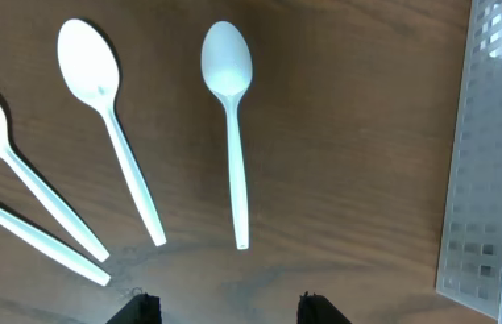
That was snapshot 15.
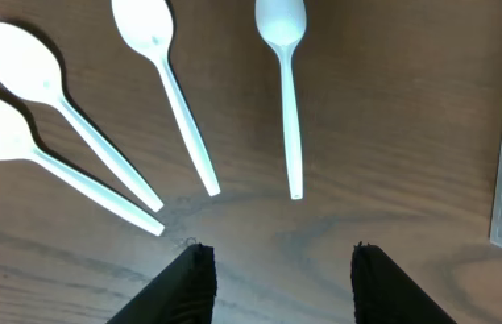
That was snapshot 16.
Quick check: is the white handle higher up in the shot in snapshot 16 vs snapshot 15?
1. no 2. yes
2
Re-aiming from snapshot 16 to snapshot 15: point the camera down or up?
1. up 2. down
1
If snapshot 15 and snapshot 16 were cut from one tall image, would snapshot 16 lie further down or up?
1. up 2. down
2
